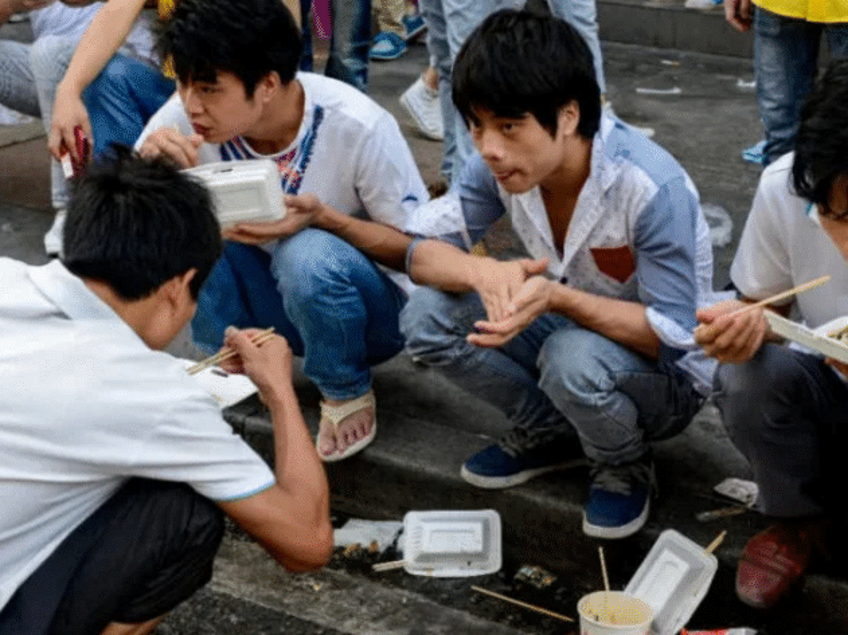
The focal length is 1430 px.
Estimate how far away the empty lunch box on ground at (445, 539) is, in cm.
319.1
